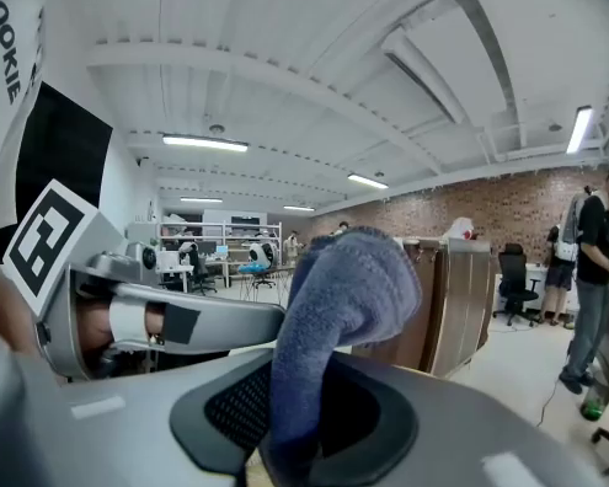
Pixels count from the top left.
Tell me whether the dark blue cloth located at (x=337, y=299) is closer to the camera than the spot at (x=199, y=103). Yes.
Say the depth of the spot at (x=410, y=144). I need it in meters. Use a full sentence. Judging by eye, the spot at (x=410, y=144) is 2.81 m from the camera.
what's the real distance the spot at (x=390, y=154) to the dark blue cloth located at (x=337, y=299)
I need it in meters. Use a full sentence. The 3D distance between the spot at (x=390, y=154) and the dark blue cloth located at (x=337, y=299) comes to 4.05 m.
What's the z-distance of the spot at (x=142, y=229) from the camera in meters? Use a full sentence. The camera sees the spot at (x=142, y=229) at a depth of 2.44 m.
